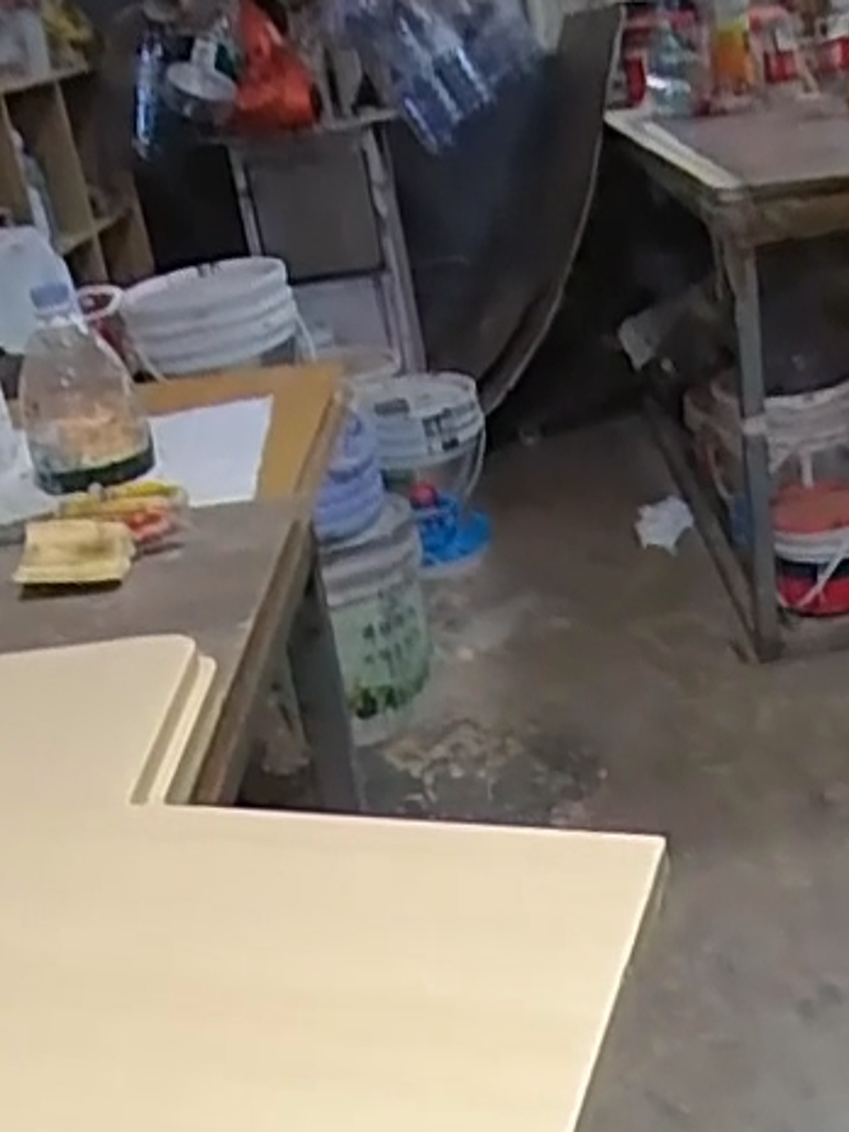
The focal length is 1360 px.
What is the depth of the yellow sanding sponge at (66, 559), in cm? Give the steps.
Edges: (20, 556), (137, 550)
Actual size ≈ 8.0 cm
Size in the image = √((137 − 20)² + (556 − 550)²) = 117 px
Depth = focal length × actual size / size in the image = 1360 × 8.0 / 117 = 93.0 cm
